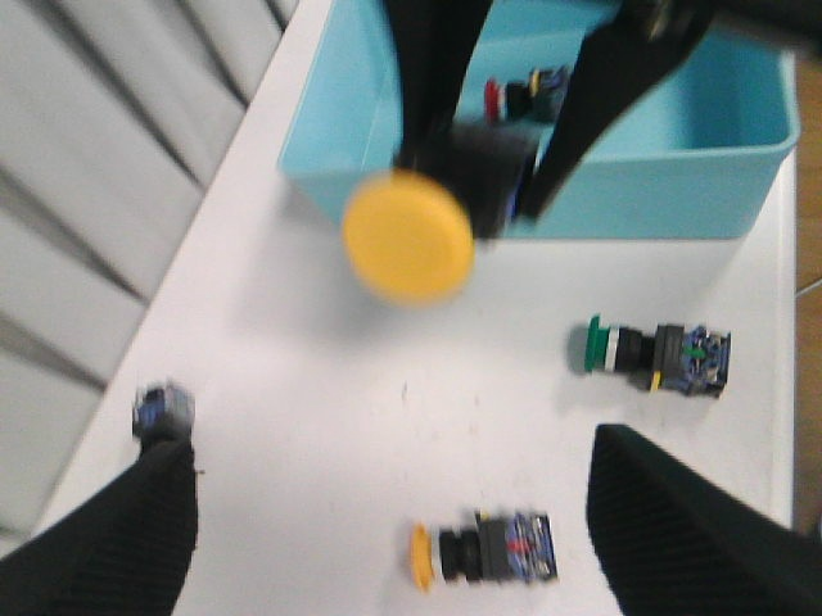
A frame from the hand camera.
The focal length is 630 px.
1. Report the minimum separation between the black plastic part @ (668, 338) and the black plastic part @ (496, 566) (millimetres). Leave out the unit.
116
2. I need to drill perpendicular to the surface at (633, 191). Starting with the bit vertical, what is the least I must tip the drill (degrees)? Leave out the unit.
85
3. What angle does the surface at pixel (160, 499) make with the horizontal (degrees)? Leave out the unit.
77
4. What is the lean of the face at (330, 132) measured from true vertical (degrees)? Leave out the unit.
2
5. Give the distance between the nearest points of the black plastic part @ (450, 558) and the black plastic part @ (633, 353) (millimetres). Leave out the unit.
131
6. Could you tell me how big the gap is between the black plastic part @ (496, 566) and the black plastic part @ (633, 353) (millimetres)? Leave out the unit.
107
